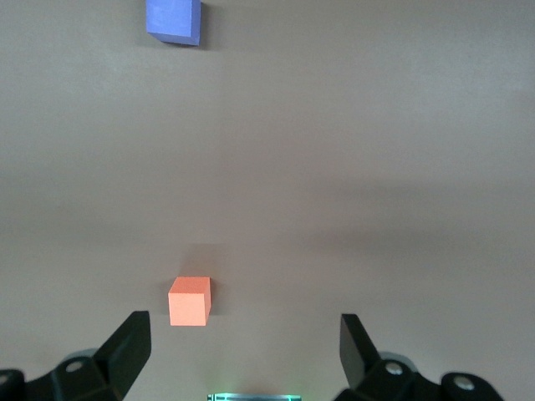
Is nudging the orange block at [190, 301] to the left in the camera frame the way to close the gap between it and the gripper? No
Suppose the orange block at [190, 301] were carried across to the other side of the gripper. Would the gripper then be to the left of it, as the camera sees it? Yes
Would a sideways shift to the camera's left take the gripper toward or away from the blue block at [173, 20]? Toward
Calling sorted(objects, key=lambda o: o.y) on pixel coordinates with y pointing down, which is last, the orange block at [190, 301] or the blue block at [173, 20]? The orange block
